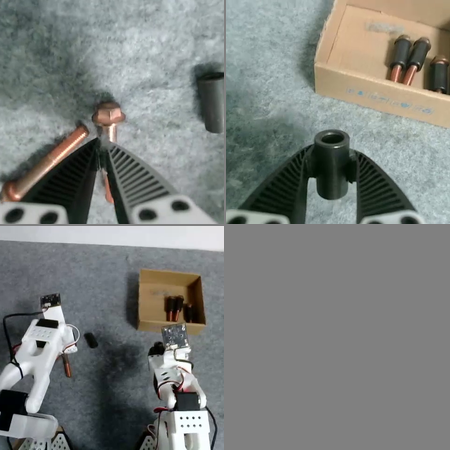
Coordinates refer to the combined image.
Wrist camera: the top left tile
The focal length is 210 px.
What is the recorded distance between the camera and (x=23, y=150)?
14.1 centimetres

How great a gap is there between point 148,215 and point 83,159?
0.161 feet

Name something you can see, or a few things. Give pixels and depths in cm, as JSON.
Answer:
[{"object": "loose sleeve", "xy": [216, 103], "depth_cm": 12.2}, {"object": "copper bolt", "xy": [108, 115], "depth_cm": 12.4}]

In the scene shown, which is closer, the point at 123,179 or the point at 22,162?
the point at 123,179

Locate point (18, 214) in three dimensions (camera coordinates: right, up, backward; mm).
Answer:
(-32, -35, -72)

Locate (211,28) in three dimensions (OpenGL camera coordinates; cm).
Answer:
(5.6, 4.7, -11.9)

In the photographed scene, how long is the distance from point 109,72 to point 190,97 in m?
0.053

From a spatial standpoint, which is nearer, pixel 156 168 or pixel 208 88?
pixel 208 88

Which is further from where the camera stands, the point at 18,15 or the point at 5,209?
the point at 18,15

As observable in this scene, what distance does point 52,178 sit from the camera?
9.5cm

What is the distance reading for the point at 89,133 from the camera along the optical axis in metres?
0.138

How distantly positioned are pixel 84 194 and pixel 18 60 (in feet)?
0.274

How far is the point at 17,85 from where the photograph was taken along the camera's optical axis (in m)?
0.127

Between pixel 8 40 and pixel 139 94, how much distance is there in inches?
3.23

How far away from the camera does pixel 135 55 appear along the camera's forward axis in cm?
12.3

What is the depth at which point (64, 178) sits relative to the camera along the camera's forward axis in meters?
0.095

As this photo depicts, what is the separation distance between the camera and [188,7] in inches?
4.55

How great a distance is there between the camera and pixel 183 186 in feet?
0.499
